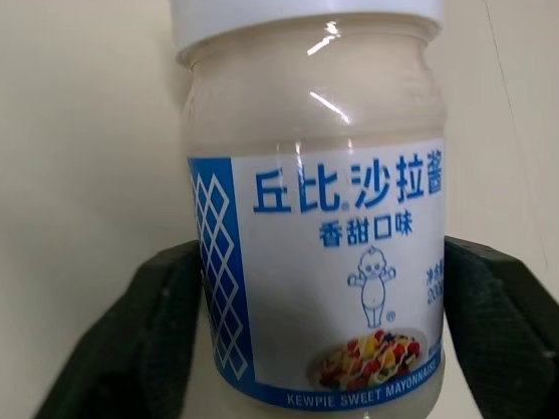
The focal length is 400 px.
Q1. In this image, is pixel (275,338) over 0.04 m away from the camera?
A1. Yep.

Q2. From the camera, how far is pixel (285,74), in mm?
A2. 68

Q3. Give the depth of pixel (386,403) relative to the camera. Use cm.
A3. 7.9

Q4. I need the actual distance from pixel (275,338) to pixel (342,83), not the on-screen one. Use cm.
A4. 4.8

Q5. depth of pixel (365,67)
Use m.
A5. 0.069

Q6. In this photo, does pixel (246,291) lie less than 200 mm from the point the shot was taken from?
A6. Yep.

